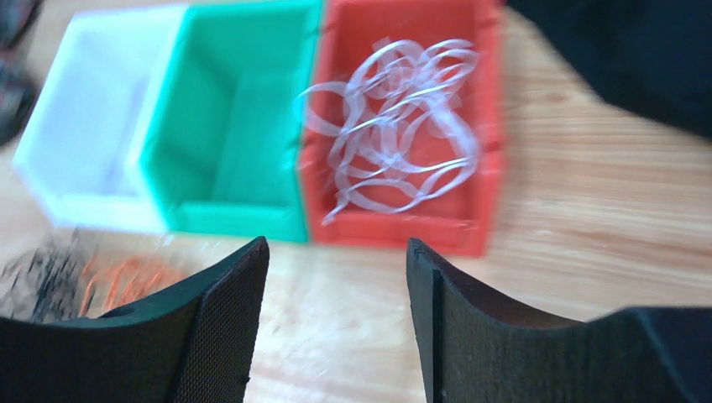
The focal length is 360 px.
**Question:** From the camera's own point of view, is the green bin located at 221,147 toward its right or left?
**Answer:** left

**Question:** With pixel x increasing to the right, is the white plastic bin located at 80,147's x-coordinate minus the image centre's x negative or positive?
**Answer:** negative

